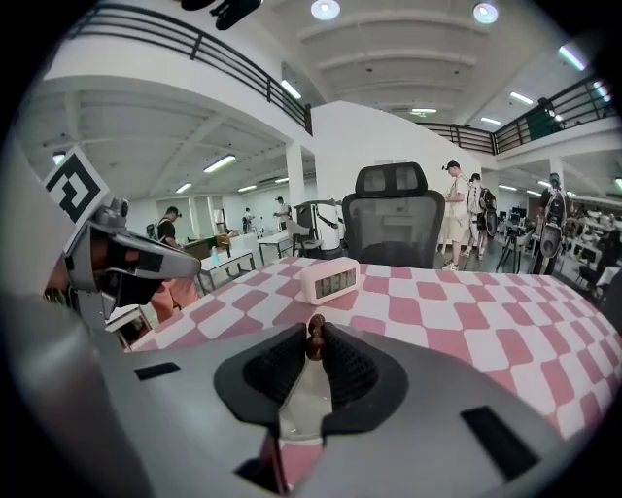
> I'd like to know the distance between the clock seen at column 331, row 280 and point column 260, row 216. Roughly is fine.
Roughly 6.8 m.
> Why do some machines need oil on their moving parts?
Oil reduces friction between the parts, so they run smoothly and wear out more slowly.
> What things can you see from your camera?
I can see a gripper, a digital clock, a checkered tablecloth, an office chair, several people and some tables in the background.
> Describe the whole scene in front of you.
A table with a pink-and-white checkered cover stands in a large indoor space, with a small digital clock on it and a black mesh office chair behind it. My gripper is in the foreground, holding something with a brown, rounded end. People and equipment are in the background, under a high ceiling and a railed upper level.
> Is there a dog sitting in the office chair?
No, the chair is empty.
